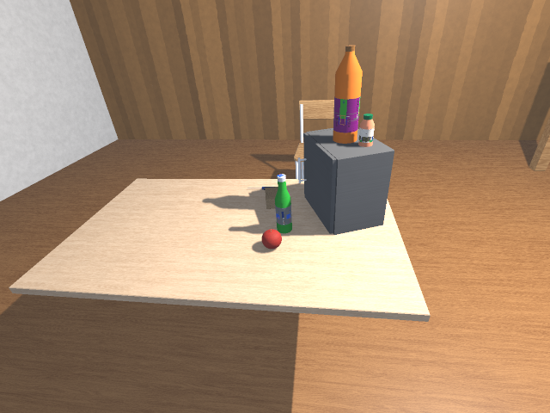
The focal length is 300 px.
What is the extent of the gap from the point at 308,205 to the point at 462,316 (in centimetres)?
114.0

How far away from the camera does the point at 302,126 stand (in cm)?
277.4

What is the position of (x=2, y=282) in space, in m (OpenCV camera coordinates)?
(-1.962, 0.547, 2.127)

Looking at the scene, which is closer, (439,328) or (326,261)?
(326,261)

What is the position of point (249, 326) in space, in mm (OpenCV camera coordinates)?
(-144, 681, 1681)

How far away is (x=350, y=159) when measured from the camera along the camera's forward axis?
964 mm

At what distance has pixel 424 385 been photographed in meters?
1.35

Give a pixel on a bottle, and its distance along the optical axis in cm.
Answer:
(366, 131), 100.6 cm

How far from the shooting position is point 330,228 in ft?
3.62

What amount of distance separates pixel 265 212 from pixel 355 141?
467 mm

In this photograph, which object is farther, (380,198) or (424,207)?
(424,207)

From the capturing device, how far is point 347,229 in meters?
1.11

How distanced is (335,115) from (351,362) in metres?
1.18

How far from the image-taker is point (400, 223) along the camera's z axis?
2.42m

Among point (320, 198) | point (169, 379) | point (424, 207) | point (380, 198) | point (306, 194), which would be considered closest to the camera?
point (380, 198)

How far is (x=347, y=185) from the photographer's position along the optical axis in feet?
3.32

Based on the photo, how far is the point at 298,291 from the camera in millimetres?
891

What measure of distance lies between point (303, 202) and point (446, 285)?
3.885 feet
